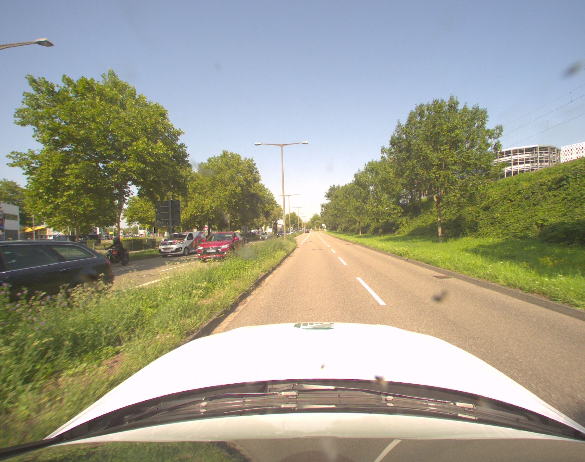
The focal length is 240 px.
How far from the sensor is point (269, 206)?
56832mm

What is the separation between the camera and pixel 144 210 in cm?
4015

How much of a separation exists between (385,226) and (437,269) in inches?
1206

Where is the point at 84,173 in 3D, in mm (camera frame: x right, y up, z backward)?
(-12071, 3315, -15236)

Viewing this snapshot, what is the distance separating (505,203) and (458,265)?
49.1 ft

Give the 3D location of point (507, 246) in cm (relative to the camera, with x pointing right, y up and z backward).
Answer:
(993, -70, -1053)

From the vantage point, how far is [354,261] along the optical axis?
39.3 ft

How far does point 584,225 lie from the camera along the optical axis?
8.98m

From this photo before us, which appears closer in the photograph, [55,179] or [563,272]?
[563,272]

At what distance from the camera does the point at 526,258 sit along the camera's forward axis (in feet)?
26.4

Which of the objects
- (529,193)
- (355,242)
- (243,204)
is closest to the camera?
(529,193)

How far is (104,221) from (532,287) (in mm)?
51079

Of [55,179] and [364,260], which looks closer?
[364,260]

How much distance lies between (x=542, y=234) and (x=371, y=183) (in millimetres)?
18693

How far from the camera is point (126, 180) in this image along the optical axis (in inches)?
771

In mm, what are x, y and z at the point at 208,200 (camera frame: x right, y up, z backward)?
(-12401, 4524, -37820)

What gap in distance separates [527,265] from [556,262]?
72cm

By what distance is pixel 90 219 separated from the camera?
39907mm

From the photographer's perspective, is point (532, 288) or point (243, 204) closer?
point (532, 288)

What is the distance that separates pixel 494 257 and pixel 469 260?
2.02m

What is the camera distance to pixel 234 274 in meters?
7.23

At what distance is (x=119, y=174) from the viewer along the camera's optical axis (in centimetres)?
1588

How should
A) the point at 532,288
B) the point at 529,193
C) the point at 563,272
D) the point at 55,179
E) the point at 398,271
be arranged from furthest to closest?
the point at 55,179 → the point at 529,193 → the point at 398,271 → the point at 563,272 → the point at 532,288
